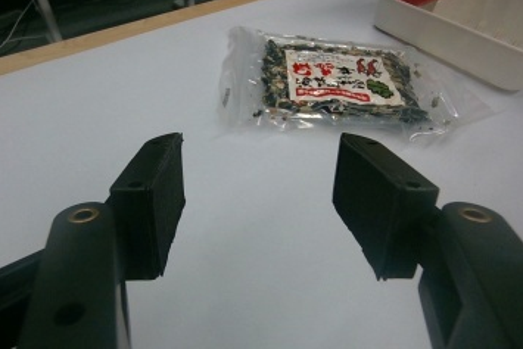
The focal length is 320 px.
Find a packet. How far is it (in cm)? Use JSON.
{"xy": [301, 81], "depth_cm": 34.7}
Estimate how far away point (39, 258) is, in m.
0.072
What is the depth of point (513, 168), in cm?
30.5
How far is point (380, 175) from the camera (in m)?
0.085
